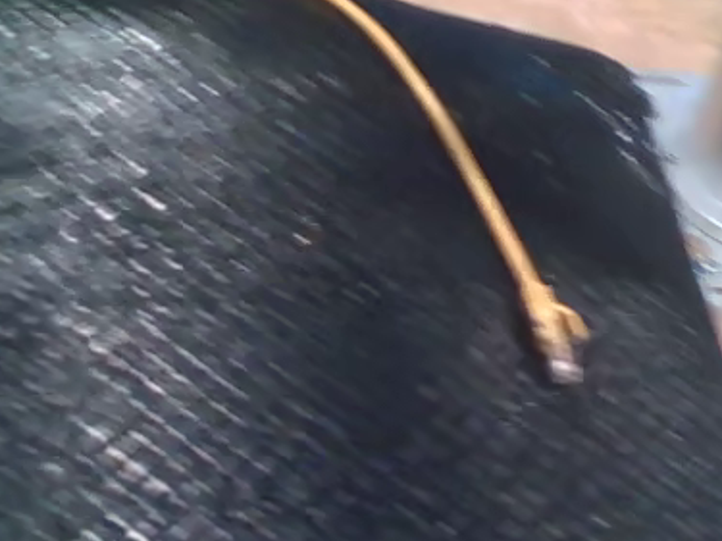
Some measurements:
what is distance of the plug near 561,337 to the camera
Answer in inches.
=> 16.9 inches.
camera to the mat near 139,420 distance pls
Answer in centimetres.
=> 37.5 centimetres.
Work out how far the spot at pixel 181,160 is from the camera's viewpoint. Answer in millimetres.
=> 465 millimetres.
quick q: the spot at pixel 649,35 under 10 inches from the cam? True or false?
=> False.
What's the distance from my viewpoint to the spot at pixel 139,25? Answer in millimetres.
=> 519 millimetres.
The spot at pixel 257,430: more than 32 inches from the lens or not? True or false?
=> False.
